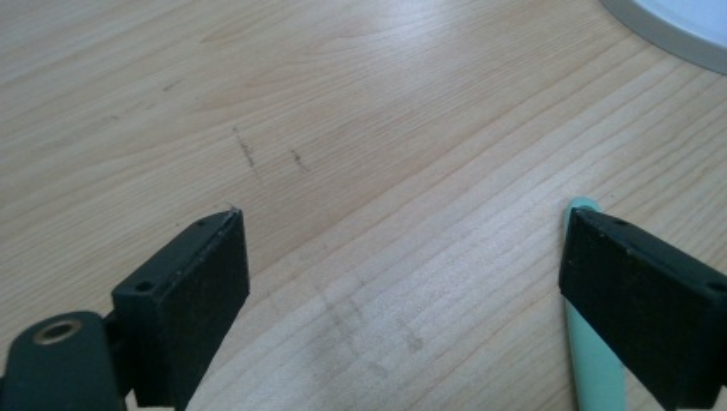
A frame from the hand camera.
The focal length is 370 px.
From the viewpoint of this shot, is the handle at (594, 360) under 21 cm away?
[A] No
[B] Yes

[B]

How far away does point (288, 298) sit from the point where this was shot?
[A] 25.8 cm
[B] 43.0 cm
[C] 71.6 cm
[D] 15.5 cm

[D]

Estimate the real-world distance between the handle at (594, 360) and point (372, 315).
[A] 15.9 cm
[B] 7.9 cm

[B]

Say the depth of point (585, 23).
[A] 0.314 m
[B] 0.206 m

[B]

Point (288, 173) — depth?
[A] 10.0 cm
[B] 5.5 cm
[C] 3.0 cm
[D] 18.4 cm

[D]

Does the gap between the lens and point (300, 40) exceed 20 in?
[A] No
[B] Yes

[A]

